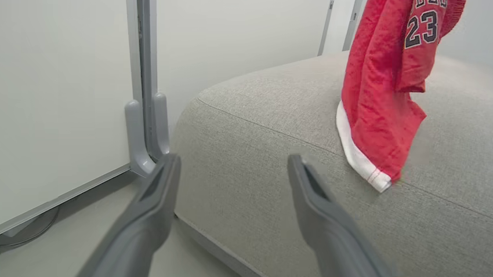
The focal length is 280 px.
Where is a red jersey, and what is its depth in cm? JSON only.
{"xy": [383, 86], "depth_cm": 30.6}
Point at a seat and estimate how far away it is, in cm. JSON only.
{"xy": [453, 219], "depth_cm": 25.8}
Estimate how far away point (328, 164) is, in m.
0.320
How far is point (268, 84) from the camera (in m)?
0.455
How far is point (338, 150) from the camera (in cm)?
32.1
